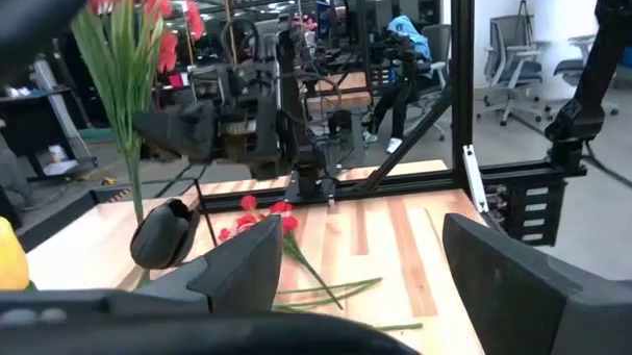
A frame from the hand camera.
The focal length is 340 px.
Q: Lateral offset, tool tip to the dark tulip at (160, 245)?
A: Roughly 0.111 m left for the dark tulip at (160, 245).
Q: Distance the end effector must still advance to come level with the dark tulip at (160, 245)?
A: Estimated 0.070 m.
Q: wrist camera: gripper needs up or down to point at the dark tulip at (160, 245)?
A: Go down.
